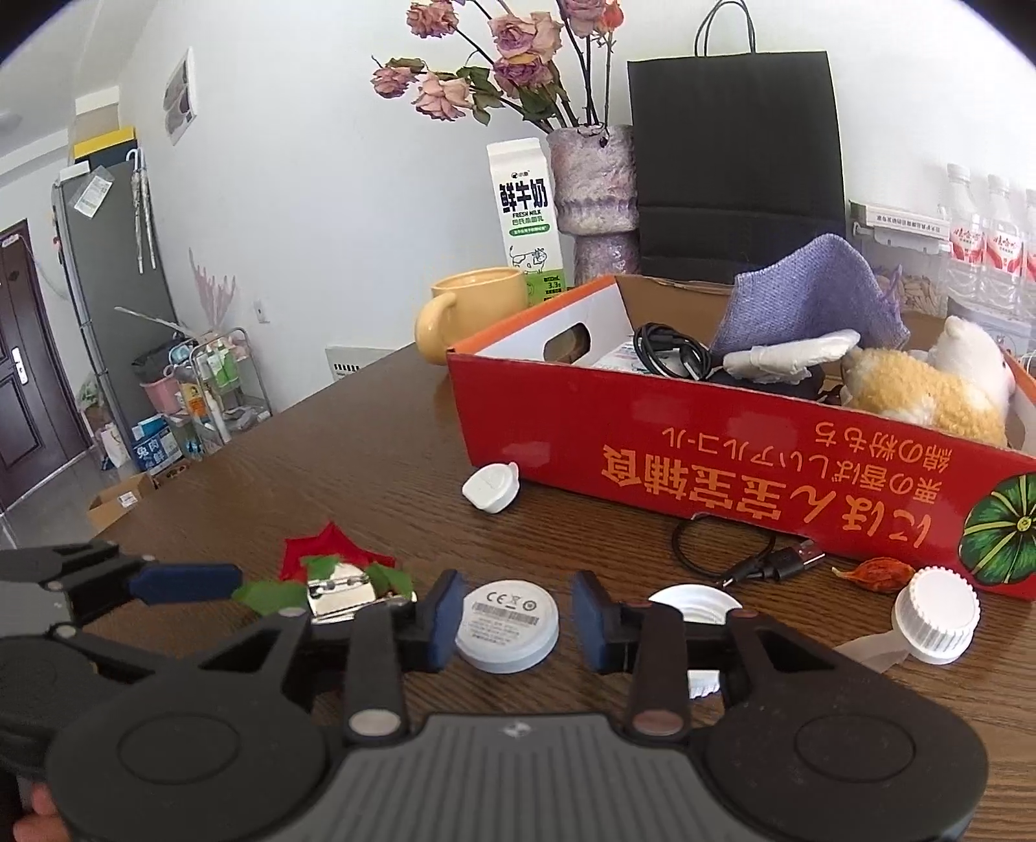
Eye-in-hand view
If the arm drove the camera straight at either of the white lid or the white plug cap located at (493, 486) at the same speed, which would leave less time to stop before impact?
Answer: the white lid
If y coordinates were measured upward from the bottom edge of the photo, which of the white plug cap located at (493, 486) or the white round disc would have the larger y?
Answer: the white plug cap
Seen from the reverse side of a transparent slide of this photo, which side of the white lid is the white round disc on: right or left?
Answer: right
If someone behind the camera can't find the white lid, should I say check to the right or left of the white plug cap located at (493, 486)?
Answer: right
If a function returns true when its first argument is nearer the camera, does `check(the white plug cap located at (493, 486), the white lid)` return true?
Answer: no
